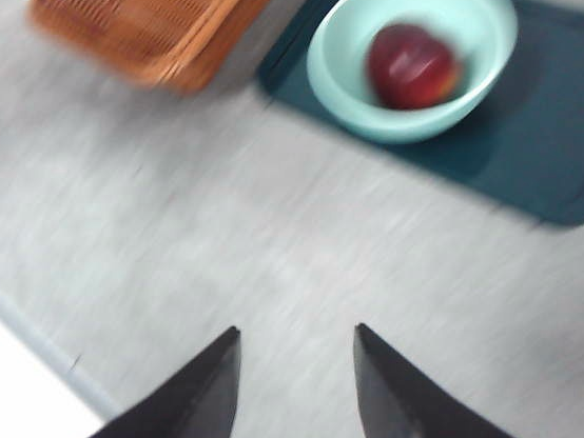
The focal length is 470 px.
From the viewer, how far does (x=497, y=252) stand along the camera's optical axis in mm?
292

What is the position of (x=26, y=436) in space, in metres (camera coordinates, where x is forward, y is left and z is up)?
(0.336, 0.187, -0.154)

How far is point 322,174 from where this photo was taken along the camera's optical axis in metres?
0.35

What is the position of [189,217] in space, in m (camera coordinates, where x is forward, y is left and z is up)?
(0.365, 0.079, 0.001)

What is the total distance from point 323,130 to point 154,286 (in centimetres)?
17.2

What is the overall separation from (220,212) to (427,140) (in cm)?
15.8

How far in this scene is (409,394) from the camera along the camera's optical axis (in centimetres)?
8.5

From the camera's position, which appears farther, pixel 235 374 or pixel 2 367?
pixel 2 367

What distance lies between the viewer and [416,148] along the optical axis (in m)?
0.33

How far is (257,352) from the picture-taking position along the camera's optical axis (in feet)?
1.02

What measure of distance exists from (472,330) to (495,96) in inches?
6.35

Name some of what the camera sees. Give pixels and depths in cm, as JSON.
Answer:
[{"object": "bowl", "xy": [341, 65], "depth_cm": 33.4}, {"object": "plum", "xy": [410, 65], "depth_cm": 29.4}]

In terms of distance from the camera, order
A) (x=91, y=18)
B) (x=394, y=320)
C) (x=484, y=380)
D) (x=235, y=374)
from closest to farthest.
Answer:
(x=235, y=374), (x=484, y=380), (x=394, y=320), (x=91, y=18)

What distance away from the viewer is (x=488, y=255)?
0.962 feet

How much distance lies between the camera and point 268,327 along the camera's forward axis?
0.32m

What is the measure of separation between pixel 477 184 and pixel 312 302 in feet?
0.43

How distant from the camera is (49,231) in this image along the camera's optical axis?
0.40m

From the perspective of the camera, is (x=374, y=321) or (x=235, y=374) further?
(x=374, y=321)
